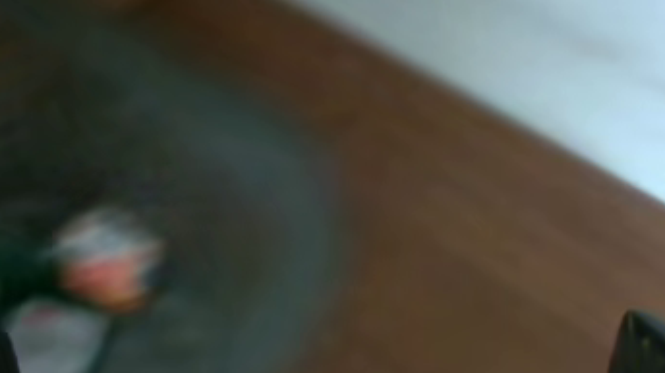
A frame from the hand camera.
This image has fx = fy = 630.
I'd like the distance from the camera to point x=416, y=358. Give it in cm.
The camera is 49.9 cm from point x=416, y=358.

How much distance separates the camera from point x=540, y=346 in cm?
About 51.6 cm.

Checking: how far is point x=476, y=352 from my camera right now in cm?
50.7 cm or so.

